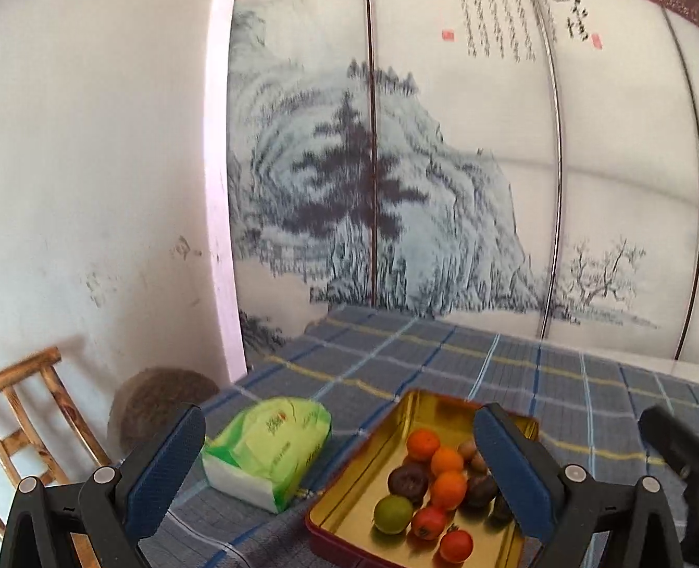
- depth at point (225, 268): 106.6 cm
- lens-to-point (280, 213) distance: 93.9 cm
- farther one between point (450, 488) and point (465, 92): Point (465, 92)
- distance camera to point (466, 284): 81.7 cm
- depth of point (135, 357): 78.8 cm
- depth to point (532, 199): 70.7 cm
